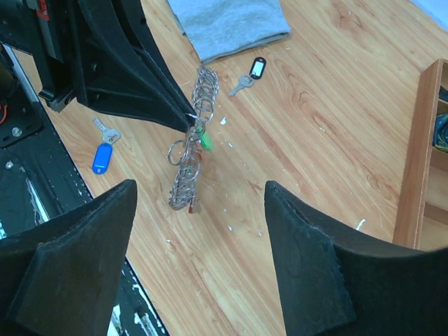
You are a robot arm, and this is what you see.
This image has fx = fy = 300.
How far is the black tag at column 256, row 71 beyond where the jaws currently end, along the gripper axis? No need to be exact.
Approximately 14 in.
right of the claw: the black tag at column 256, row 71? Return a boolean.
true
